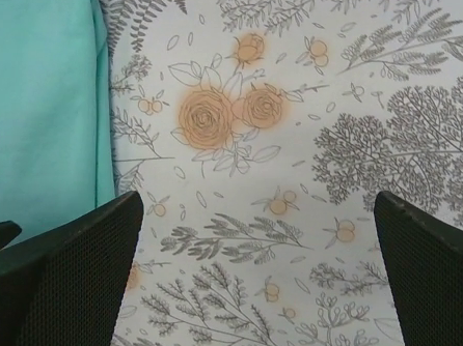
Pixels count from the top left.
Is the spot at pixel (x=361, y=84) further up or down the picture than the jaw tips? Up
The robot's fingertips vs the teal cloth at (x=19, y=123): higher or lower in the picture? Lower
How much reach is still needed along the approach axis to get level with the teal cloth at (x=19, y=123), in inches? 4.7 inches
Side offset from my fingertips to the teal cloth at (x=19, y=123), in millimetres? Left 173 millimetres
